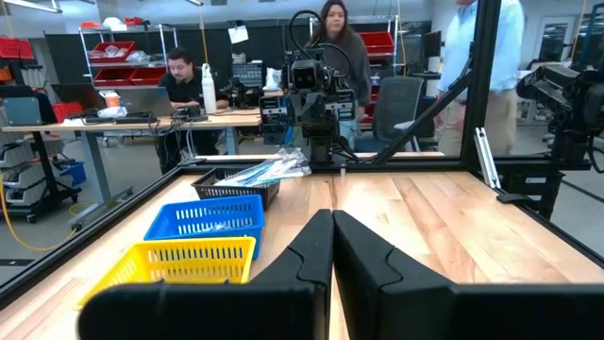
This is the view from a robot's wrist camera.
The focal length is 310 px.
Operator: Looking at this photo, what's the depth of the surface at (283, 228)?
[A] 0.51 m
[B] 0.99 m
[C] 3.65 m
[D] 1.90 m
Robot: A
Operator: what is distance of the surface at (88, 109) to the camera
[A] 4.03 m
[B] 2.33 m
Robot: B
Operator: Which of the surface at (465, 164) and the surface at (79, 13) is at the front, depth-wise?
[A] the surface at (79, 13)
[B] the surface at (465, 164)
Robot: B
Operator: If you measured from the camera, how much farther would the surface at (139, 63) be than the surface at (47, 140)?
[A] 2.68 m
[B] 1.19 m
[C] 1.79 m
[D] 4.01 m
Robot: B
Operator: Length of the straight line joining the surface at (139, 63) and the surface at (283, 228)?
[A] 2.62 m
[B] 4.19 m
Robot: B
